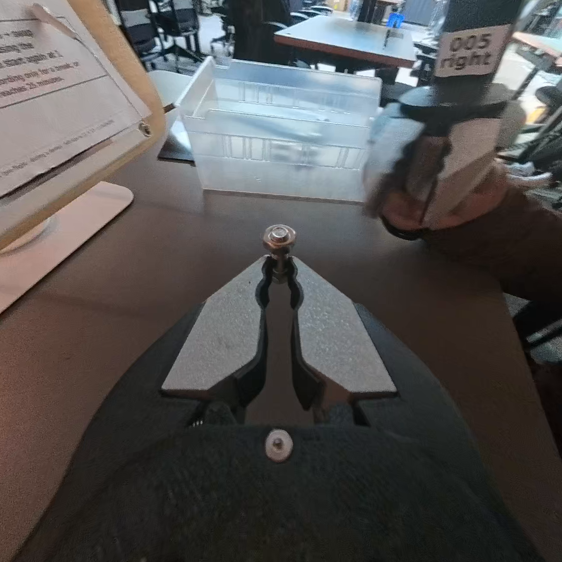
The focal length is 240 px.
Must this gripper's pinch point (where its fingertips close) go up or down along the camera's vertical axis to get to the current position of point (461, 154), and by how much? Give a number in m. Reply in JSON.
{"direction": "up", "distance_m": 0.058}

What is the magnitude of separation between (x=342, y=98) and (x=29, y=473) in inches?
22.18

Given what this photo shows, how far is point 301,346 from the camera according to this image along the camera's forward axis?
77 mm

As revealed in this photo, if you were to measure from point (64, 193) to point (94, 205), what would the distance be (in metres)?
0.138

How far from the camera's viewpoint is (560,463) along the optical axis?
0.567 ft

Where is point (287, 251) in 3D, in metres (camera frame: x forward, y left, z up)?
(0.130, -0.004, 0.016)

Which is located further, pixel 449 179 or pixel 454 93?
pixel 454 93

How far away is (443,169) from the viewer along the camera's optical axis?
0.438 feet

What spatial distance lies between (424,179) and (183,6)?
4051 mm

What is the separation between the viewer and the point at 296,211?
32.2 cm

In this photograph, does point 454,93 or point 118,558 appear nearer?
point 118,558

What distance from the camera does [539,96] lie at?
7.537ft

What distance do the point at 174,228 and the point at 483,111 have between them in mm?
295

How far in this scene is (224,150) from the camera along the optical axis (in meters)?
0.281

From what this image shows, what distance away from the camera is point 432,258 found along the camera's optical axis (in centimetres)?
29.2

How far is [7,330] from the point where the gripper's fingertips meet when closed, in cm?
23.0

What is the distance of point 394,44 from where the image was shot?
1.429 metres

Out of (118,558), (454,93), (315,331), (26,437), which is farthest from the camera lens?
(454,93)

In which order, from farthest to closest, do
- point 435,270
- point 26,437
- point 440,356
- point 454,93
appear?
point 435,270 → point 440,356 → point 454,93 → point 26,437

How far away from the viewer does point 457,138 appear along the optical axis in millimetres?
146

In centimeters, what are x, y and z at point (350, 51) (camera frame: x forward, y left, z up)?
(121.3, -35.9, 118.2)

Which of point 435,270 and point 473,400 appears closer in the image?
point 473,400

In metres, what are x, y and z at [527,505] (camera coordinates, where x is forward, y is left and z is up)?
(0.156, -0.163, -0.149)

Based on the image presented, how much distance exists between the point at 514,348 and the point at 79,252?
1.454 feet

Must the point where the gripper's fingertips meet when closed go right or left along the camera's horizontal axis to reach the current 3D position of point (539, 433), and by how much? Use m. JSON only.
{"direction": "right", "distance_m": 0.201}

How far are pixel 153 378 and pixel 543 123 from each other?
4.219 metres

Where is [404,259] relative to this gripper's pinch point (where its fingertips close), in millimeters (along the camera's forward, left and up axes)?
(134, -151, 12)
